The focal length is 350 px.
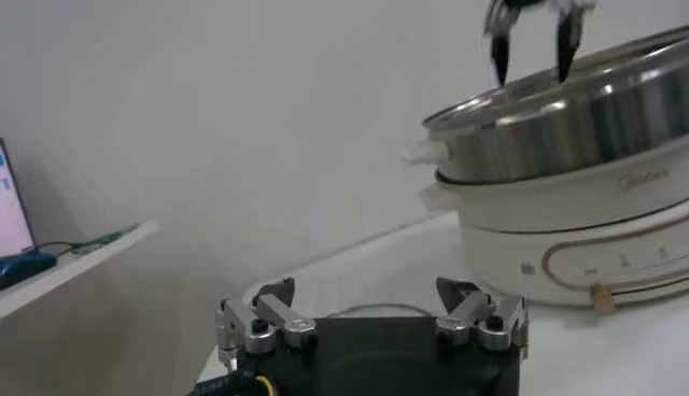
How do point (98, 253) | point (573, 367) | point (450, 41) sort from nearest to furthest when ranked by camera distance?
point (573, 367) → point (98, 253) → point (450, 41)

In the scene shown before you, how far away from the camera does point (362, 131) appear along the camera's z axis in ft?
2.353

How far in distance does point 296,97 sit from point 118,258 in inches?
20.68

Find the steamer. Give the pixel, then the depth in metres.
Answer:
(560, 118), 0.293 metres

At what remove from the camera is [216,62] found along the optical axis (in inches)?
26.95

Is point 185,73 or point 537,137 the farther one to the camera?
point 185,73

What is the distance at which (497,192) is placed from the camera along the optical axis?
0.350 m

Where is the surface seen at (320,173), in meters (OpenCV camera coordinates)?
(-0.057, -0.057, 0.735)

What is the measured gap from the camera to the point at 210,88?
2.280 feet

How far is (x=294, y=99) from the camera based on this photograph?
70.2cm

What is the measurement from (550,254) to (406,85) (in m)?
0.463

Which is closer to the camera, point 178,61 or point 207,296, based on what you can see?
point 178,61

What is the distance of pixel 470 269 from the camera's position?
0.503 m

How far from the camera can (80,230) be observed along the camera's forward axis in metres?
0.754

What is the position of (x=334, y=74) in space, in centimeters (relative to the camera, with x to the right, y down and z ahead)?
(-2.7, -24.8, 69.2)

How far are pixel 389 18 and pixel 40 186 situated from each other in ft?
2.597

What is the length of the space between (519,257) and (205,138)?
24.17 inches

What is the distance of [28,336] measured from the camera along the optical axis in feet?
2.650
